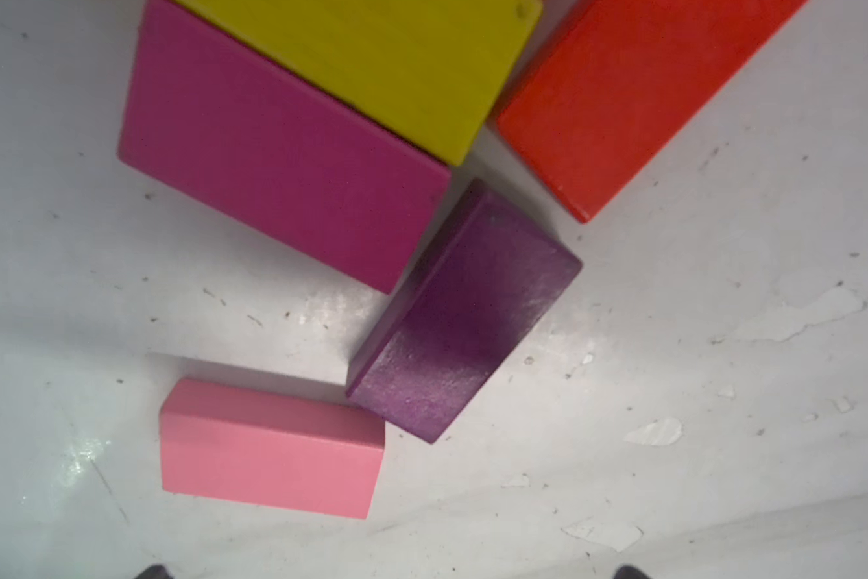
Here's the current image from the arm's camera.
How far from the camera would you say the light pink block is in millimetres? Don't use digits.
=> One hundred nineteen millimetres.
What does the light pink block measure across in millimetres? Don't use digits.
=> Thirty-one millimetres.
I'd like the real length of the light pink block, please. Measure in millimetres. Don't use digits.
=> Sixty millimetres.
